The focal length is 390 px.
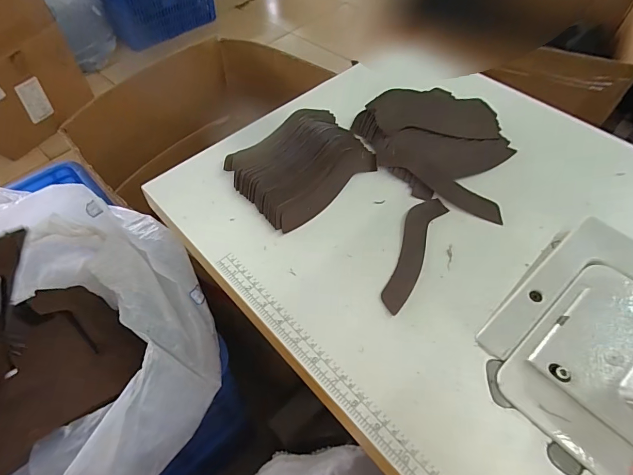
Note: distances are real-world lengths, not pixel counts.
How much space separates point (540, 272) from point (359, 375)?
22.2 centimetres

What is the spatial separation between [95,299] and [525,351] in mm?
538

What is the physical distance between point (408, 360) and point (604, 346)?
167 millimetres

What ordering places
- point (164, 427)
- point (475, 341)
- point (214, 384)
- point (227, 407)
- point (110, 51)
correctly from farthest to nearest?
point (110, 51) > point (227, 407) > point (214, 384) > point (164, 427) > point (475, 341)

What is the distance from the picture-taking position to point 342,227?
0.459 m

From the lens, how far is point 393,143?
1.683 feet

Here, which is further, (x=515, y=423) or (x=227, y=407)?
(x=227, y=407)

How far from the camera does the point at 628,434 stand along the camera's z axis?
336 mm

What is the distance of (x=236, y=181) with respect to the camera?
1.577 ft

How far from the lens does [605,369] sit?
35.4 centimetres

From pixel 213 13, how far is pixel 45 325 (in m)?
2.293

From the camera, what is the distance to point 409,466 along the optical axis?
12.76 inches

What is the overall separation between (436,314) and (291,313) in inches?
5.82

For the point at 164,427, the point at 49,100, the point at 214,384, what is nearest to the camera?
the point at 164,427

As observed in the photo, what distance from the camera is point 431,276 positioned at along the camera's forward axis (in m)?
0.429

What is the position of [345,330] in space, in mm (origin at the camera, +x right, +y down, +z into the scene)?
(28, 93, 389)

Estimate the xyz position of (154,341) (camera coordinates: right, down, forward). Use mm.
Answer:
(-216, 138, 496)

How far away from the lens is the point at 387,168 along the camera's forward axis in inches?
20.06

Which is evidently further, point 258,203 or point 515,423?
point 258,203

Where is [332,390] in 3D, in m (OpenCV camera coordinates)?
(0.014, 0.139, 0.355)

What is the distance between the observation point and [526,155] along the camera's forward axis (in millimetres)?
537

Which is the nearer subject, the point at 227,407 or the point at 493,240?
the point at 493,240

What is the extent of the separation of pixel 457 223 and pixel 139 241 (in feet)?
1.410
